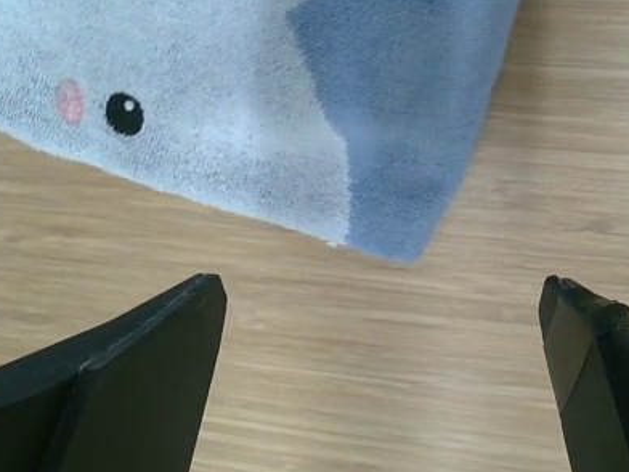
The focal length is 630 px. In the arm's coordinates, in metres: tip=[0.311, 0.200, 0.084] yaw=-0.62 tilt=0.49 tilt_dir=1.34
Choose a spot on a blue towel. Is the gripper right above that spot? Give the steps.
Blue towel: at (247, 23)
Going straight down, the gripper lands at: (416, 203)
Offset right in the picture ~ -0.050 m
Offset up in the picture ~ 0.054 m
Picture right, in the arm's axes = (cos(yaw), sin(yaw)) = (cos(-0.62), sin(-0.62)) = (0.814, -0.581)
Picture up, in the arm's axes = (-sin(yaw), cos(yaw)) = (0.581, 0.814)
Move = offset right * picture right + offset up * picture up = -0.050 * (0.814, -0.581) + 0.054 * (0.581, 0.814) = (-0.009, 0.073) m
New position = tip + move = (0.311, 0.200) + (-0.009, 0.073) = (0.302, 0.273) m
Distance to move = sqrt((-0.009)**2 + 0.073**2) = 0.074 m
Lined up (within 0.02 m)? 0.074 >= 0.02, so no
